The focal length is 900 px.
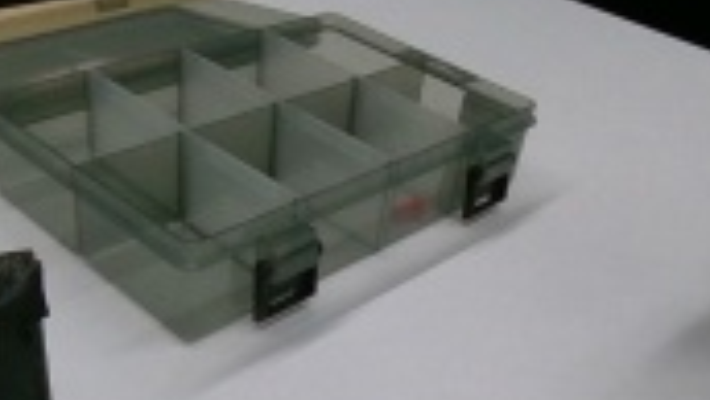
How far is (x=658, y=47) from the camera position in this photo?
637mm

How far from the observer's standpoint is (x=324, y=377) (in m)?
0.290

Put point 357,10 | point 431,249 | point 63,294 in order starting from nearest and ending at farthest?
point 63,294 → point 431,249 → point 357,10

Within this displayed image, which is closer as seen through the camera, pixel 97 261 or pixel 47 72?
pixel 97 261

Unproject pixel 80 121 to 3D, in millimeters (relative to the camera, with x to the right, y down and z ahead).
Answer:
(-114, -32, 377)

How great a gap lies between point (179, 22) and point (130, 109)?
18.4 centimetres

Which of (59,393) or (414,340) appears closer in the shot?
(59,393)

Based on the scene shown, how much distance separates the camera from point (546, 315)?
336mm

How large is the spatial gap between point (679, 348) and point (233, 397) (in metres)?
0.166

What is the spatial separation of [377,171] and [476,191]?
0.225 feet

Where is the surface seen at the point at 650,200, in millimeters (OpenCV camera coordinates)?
(141, 1, 431)

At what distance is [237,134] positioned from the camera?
36.1cm

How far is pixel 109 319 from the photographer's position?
30.4 centimetres

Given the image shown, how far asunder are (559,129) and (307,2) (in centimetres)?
21.6

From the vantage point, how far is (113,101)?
14.34 inches

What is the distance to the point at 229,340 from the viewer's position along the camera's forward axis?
301 millimetres

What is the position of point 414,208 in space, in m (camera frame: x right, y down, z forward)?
(0.024, 0.004, 0.368)

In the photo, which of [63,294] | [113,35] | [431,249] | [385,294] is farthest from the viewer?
[113,35]

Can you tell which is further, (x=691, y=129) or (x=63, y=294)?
(x=691, y=129)

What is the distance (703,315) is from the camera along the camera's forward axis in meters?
0.349

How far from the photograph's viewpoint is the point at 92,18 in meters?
0.523

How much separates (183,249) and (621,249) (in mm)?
200

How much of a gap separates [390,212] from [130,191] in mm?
98
